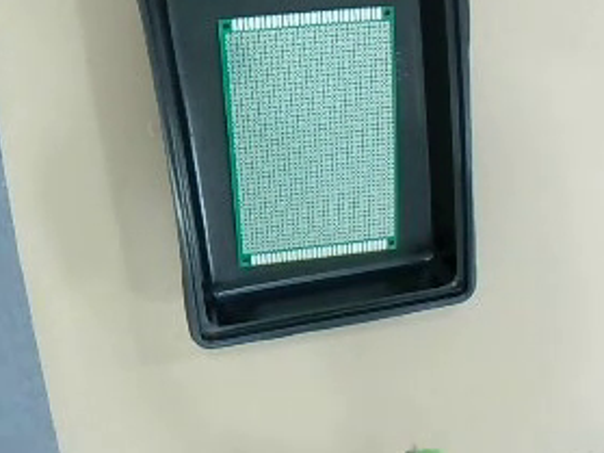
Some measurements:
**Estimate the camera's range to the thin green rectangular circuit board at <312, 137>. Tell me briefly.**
The camera is 356mm from the thin green rectangular circuit board at <312, 137>.

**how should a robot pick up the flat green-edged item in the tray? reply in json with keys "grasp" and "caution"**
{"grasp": "hold it by its opposite edges", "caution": "it's thin and lies flat, so grip gently and avoid bending it or scraping the tray"}

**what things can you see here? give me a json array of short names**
["black tray", "green perforated circuit board", "beige surface", "blue-grey area at the left edge", "small green thing at the bottom edge"]

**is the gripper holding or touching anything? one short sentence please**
it doesn't look like it's holding or touching anything in view.

